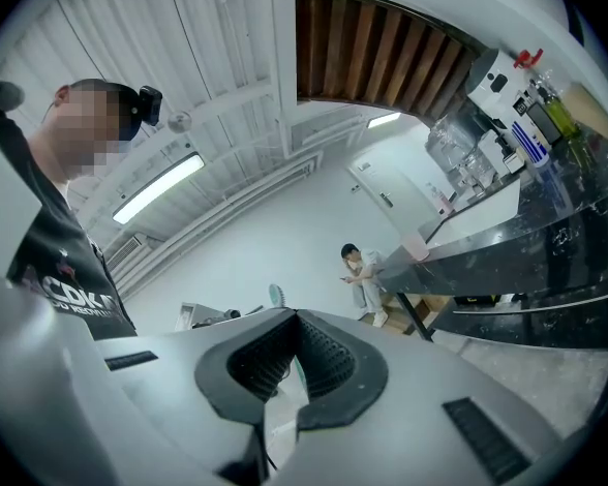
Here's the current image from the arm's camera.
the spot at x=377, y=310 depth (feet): 5.1
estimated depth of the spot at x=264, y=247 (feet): 7.7
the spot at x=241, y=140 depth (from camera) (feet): 5.4
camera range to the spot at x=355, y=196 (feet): 8.6
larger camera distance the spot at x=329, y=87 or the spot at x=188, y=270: spot at x=188, y=270
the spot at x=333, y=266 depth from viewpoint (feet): 7.5
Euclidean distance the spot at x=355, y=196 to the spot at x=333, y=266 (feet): 4.2
